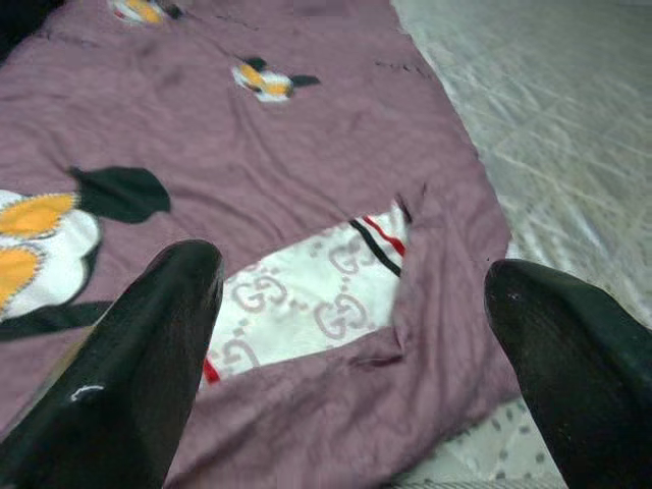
1. How far away does the spot at pixel (264, 43) sit from the point where this was shot?
70.6 centimetres
2. Distance of the spot at pixel (616, 386) from the lens?
6.0 centimetres
3. In terms of distance to the camera, which is greater: the spot at pixel (477, 56) or the spot at pixel (215, 219)?
The spot at pixel (477, 56)
